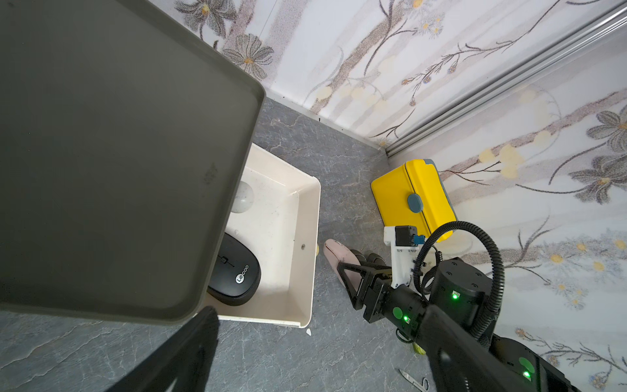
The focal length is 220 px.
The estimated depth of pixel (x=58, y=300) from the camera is 9.9 centimeters.
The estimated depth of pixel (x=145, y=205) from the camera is 13.1 centimeters.
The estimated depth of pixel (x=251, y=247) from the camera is 30.0 centimeters.
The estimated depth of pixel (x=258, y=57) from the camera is 48.9 centimeters.
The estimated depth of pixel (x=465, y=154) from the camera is 69.8 centimeters.
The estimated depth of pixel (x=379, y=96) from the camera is 65.9 centimeters.
